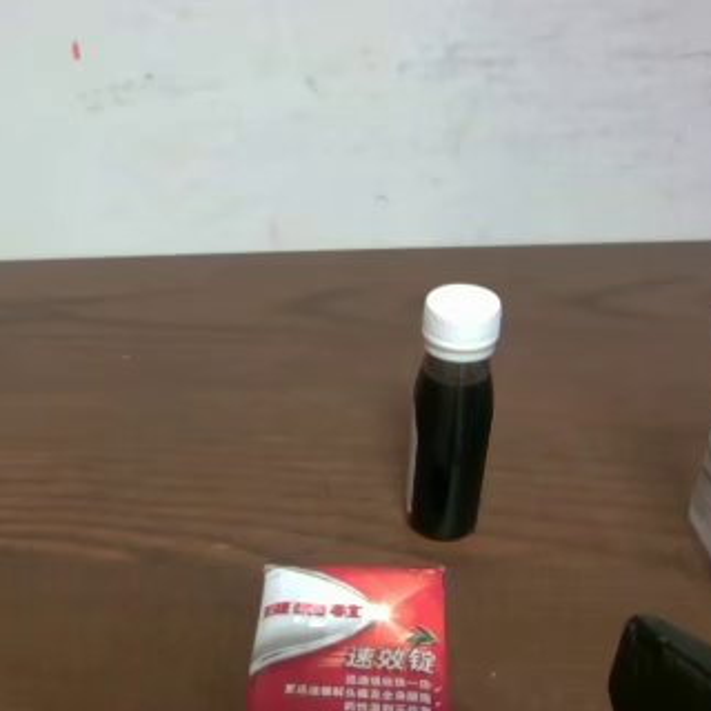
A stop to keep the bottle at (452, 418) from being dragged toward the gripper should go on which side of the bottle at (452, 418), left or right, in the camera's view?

Left.

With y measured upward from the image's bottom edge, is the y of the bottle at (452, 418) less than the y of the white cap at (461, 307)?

Yes.

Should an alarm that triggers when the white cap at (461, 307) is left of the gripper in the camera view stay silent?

Yes.

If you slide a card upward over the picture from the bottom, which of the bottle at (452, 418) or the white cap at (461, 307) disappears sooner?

The bottle.

